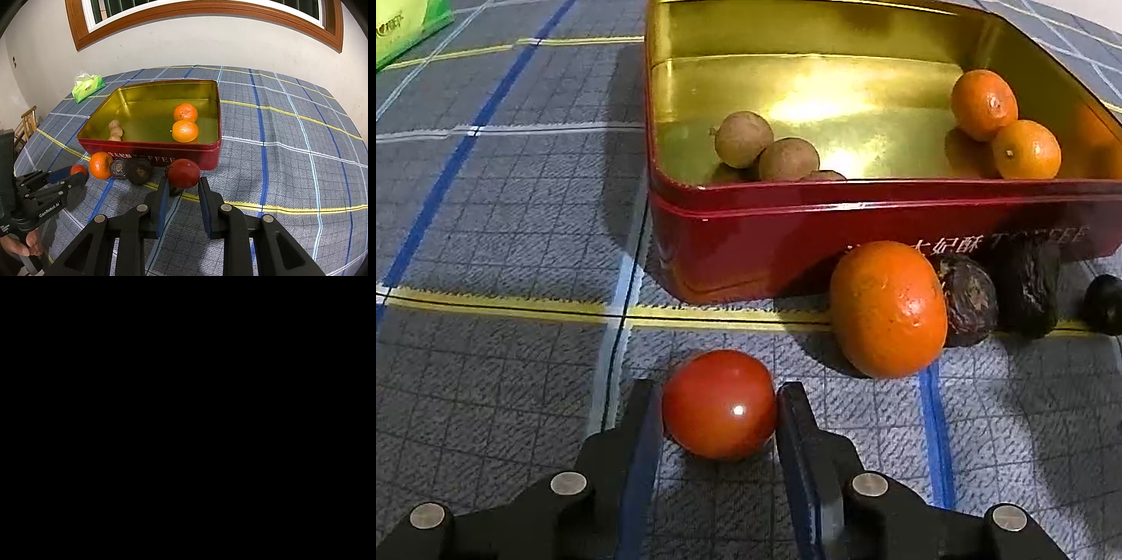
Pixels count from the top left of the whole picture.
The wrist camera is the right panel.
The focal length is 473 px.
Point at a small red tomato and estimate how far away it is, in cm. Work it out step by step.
Location: (718, 405)
Endpoints: (718, 349), (718, 460)
Size in pixels = 460 - 349 = 111 px
Actual size ≈ 2.8 cm
Depth = focal length * actual size / size in pixels = 473 * 2.8 / 111 = 11.9 cm
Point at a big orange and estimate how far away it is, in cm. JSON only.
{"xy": [888, 308], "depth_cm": 12.1}
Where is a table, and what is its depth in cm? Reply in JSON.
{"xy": [407, 366], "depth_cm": 14.2}
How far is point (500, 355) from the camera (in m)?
0.15
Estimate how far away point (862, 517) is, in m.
0.07
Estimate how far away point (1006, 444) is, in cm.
12.7
